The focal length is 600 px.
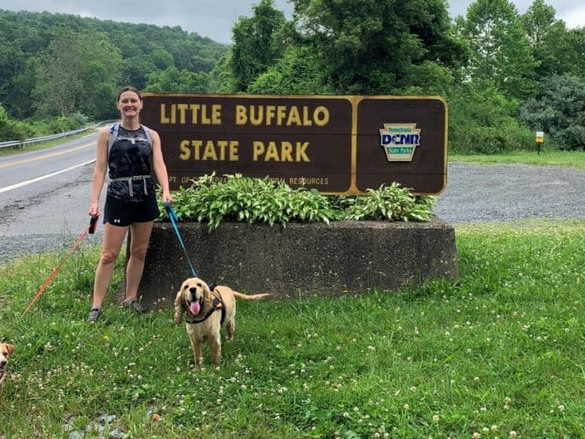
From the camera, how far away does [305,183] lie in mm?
6420

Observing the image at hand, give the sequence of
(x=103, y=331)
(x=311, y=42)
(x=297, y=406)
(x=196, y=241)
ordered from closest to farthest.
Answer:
(x=297, y=406) < (x=103, y=331) < (x=196, y=241) < (x=311, y=42)

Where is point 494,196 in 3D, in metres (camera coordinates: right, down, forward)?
(4.63, -0.52, 13.83)

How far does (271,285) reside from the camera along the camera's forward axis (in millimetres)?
5736

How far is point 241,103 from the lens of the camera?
6295mm

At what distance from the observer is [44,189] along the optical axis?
1576 cm

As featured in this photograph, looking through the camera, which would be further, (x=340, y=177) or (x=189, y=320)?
(x=340, y=177)

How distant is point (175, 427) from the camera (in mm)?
3469

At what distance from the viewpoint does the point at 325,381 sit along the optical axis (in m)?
3.97

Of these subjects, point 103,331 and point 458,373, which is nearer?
point 458,373

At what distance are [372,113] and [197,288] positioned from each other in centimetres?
324

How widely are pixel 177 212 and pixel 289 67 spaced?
28.0 meters

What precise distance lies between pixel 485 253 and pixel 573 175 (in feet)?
43.8

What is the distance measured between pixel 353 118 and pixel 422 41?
24.9 meters

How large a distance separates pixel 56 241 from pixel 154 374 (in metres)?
5.26

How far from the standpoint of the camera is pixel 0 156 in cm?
3091

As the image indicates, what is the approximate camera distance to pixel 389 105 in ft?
21.0

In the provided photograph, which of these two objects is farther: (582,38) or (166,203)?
(582,38)

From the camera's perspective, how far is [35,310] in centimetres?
525

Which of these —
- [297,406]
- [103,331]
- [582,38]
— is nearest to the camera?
[297,406]

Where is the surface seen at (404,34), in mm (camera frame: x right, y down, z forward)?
(4980, -8209, 26795)

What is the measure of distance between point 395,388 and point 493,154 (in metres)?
29.0

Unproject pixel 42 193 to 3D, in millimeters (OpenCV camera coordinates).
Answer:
(-6219, -650, 14864)
